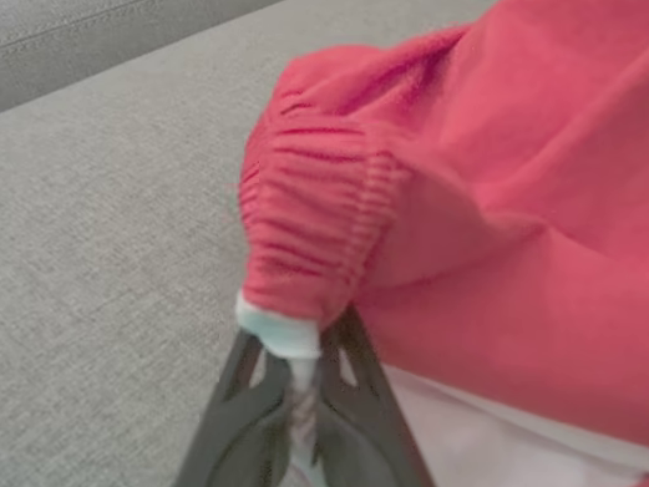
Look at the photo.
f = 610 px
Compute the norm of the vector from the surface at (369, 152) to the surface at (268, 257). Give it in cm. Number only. 1.9
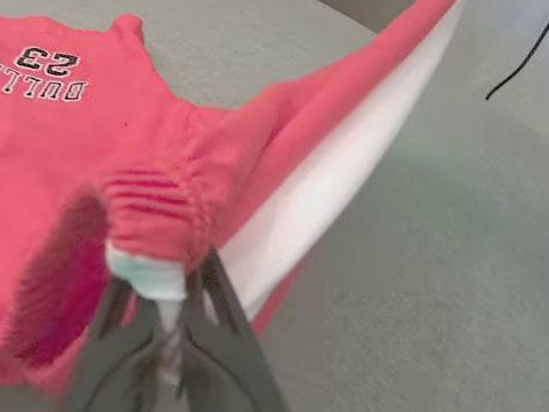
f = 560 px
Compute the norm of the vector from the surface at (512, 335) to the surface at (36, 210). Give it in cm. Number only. 28.0
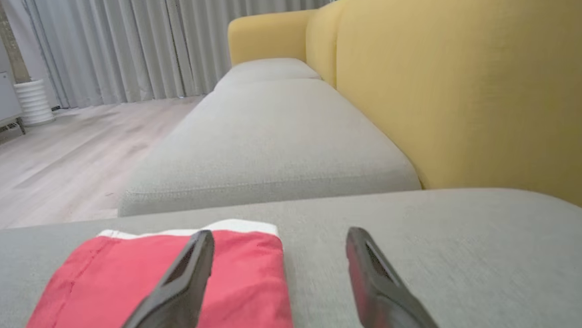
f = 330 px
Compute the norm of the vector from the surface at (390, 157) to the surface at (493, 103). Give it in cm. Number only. 18.3
